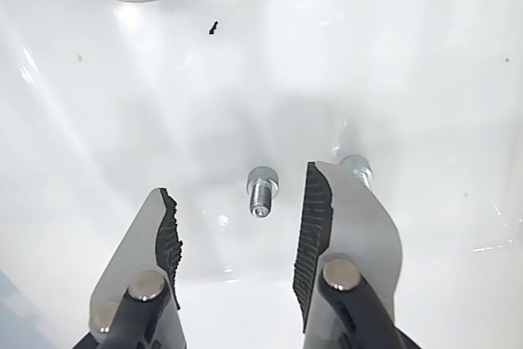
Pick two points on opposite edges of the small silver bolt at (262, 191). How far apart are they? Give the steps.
True size ≈ 2.0 cm
Opposite edges: (262, 166), (262, 217)
Apparent size = 217 - 166 = 51 px
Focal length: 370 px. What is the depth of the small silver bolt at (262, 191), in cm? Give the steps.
Depth = focal length × true size / apparent size = 370 × 2.0 / 51 = 14.5 cm
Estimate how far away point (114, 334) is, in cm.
7.5
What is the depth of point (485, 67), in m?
0.114
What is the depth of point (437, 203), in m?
0.148
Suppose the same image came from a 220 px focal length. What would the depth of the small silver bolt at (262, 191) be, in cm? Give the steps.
Depth = focal length × true size / apparent size = 220 × 2.0 / 51 = 8.6 cm
